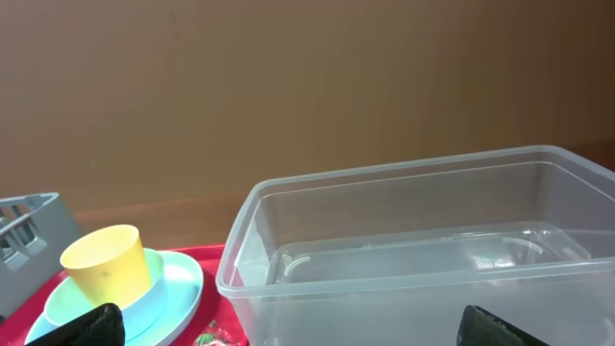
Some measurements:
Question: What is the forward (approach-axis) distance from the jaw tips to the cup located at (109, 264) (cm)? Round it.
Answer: 20 cm.

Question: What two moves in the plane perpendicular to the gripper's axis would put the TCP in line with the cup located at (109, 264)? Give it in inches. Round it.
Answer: The gripper should go 7 in to the left and 5 in down.

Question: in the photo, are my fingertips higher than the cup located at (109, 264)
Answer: No.

